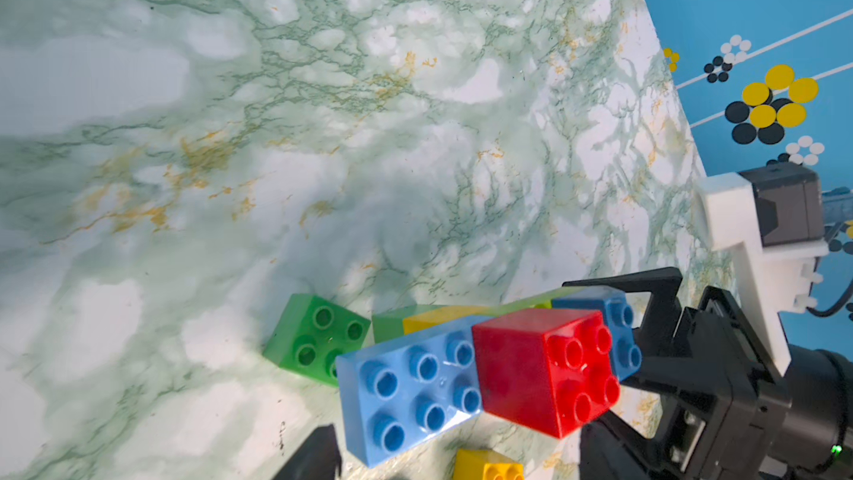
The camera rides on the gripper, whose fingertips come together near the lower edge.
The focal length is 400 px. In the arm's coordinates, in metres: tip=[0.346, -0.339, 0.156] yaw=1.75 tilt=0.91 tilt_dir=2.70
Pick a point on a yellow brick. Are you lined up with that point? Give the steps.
Yellow brick: at (486, 474)
Going straight down, the gripper lands at: (386, 421)
Offset right in the picture ~ 0.106 m
Offset up in the picture ~ -0.054 m
Picture right, in the arm's axes = (cos(yaw), sin(yaw)) = (cos(1.75), sin(1.75)) = (-0.178, 0.984)
Picture up, in the arm's axes = (-sin(yaw), cos(yaw)) = (-0.984, -0.178)
Move = offset right * picture right + offset up * picture up = 0.106 * (-0.178, 0.984) + (-0.054) * (-0.984, -0.178) = (0.034, 0.114) m
Target = tip + move = (0.346, -0.339) + (0.034, 0.114) = (0.380, -0.225) m
Distance to move = sqrt(0.034**2 + 0.114**2) = 0.119 m
Lined up (within 0.02 m)? 0.119 >= 0.02, so no
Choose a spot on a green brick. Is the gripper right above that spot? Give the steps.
Green brick: at (320, 330)
Going straight down, the gripper lands at: (386, 421)
Offset right in the picture ~ -0.001 m
Offset up in the picture ~ 0.025 m
Picture right, in the arm's axes = (cos(yaw), sin(yaw)) = (cos(1.75), sin(1.75)) = (-0.178, 0.984)
Picture up, in the arm's axes = (-sin(yaw), cos(yaw)) = (-0.984, -0.178)
Move = offset right * picture right + offset up * picture up = -0.001 * (-0.178, 0.984) + 0.025 * (-0.984, -0.178) = (-0.024, -0.005) m
Target = tip + move = (0.346, -0.339) + (-0.024, -0.005) = (0.322, -0.344) m
Distance to move = sqrt((-0.024)**2 + (-0.005)**2) = 0.025 m
Lined up (within 0.02 m)? 0.025 >= 0.02, so no
